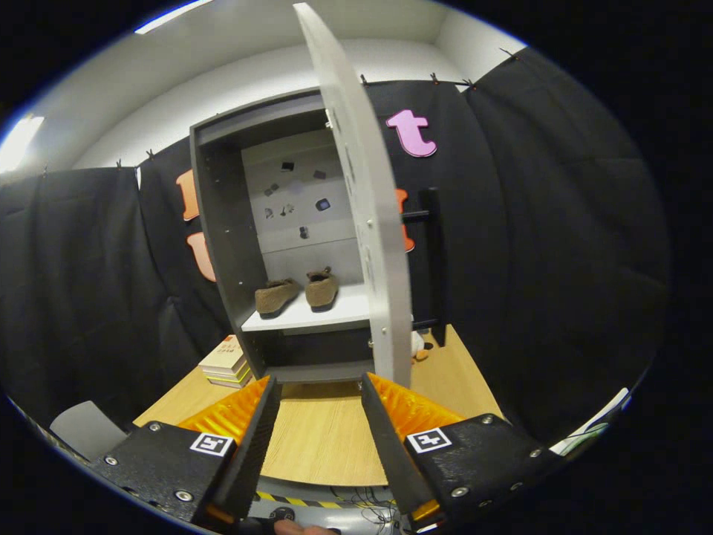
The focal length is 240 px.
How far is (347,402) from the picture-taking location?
58.7 cm

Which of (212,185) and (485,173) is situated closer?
(212,185)

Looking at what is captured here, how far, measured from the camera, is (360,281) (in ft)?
2.636

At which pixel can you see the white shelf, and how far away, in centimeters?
[310,319], 54.5 centimeters

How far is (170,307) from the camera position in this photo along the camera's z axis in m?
0.988

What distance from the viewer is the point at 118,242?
2.540 ft

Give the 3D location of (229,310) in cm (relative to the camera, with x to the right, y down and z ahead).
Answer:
(-28.9, 11.4, 49.4)

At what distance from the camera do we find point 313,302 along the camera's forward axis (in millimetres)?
571

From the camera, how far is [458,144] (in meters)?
0.852

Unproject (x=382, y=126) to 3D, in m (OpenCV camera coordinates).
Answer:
(0.136, -0.679, 0.865)

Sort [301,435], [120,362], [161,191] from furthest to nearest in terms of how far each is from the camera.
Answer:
1. [161,191]
2. [120,362]
3. [301,435]

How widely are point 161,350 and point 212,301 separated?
1.463ft

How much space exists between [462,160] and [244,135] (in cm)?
83.3

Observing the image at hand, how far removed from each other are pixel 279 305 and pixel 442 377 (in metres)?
0.519

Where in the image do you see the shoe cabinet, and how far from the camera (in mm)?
[221, 224], 516 mm

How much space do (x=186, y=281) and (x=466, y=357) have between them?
4.191ft

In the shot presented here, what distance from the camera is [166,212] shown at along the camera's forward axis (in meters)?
0.922

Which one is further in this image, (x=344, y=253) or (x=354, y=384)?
(x=344, y=253)

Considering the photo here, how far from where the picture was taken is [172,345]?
36.92 inches
